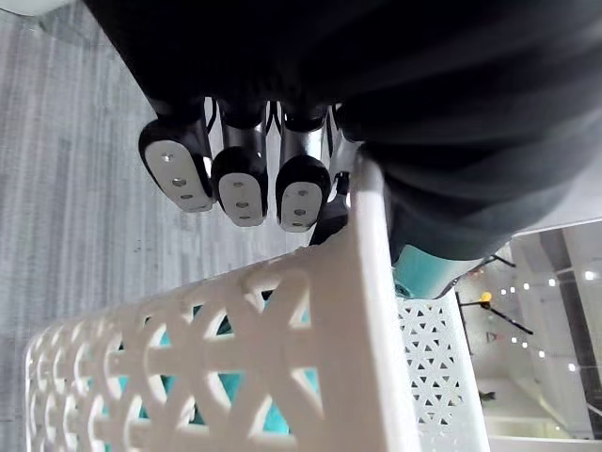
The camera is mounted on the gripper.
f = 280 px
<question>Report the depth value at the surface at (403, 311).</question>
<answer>23.6 cm</answer>
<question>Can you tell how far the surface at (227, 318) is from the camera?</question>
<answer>9.7 cm</answer>
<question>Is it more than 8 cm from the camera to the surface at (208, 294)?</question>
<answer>yep</answer>
